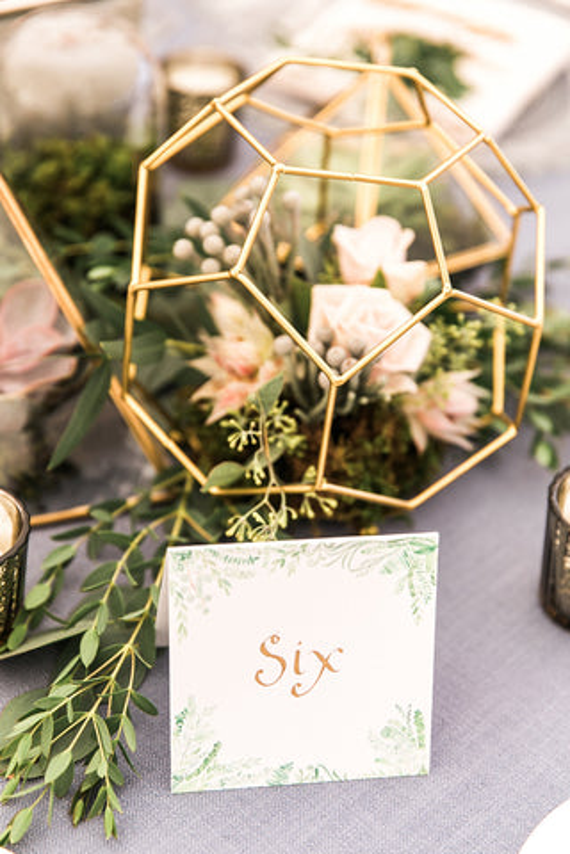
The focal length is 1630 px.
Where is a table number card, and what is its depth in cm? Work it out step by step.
Location: (300, 662)
Endpoints: (171, 719), (431, 602)
Apparent span = √((431 − 171)² + (719 − 602)²) = 285 px
Actual span ≈ 10.8 cm
Distance = focal length × actual span ÷ apparent span = 1630 × 10.8 ÷ 285 = 61.8 cm
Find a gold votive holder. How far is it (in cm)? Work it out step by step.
Location: (195, 96)
Endpoints: (196, 48), (203, 169)
Apparent span = √((203 − 196)² + (169 − 48)²) = 121 px
Actual span ≈ 7.1 cm
Distance = focal length × actual span ÷ apparent span = 1630 × 7.1 ÷ 121 = 95.6 cm
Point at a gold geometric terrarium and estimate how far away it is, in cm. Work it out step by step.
Location: (355, 187)
Endpoints: (351, 497), (355, 63)
Apparent span = √((355 − 351)² + (497 − 63)²) = 434 px
Actual span ≈ 21.7 cm
Distance = focal length × actual span ÷ apparent span = 1630 × 21.7 ÷ 434 = 81.5 cm
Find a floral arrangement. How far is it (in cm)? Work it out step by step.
Location: (341, 333)
Endpoints: (180, 237), (472, 447)
Apparent span = √((472 − 180)² + (447 − 237)²) = 360 px
Actual span ≈ 15.2 cm
Distance = focal length × actual span ÷ apparent span = 1630 × 15.2 ÷ 360 = 68.8 cm
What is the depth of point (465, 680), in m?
0.679
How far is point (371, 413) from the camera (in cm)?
70.1
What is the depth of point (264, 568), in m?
0.608
